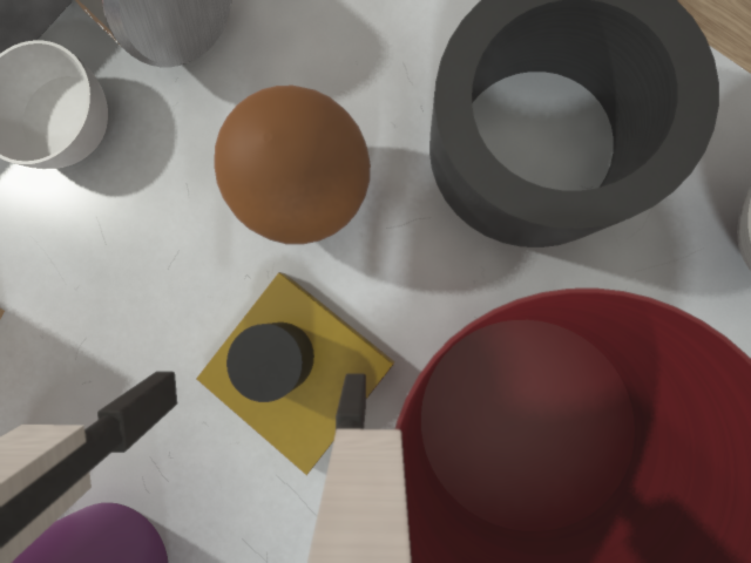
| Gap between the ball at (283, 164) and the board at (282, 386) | 1.8 cm |
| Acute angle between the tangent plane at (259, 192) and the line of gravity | 54 deg |
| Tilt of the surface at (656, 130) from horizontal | 90 deg |
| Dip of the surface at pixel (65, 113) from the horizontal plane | 0 deg |
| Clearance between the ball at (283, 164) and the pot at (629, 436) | 6.6 cm |
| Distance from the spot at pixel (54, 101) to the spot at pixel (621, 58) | 28.8 cm |
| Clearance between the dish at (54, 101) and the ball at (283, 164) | 8.1 cm |
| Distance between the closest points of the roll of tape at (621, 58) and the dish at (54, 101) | 16.9 cm |
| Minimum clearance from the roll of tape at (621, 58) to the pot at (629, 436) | 2.7 cm |
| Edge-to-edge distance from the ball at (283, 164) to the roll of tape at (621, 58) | 2.9 cm |
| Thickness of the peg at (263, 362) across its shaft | 3.4 cm |
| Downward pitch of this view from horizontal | 84 deg |
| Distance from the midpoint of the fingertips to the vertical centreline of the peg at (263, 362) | 1.0 cm |
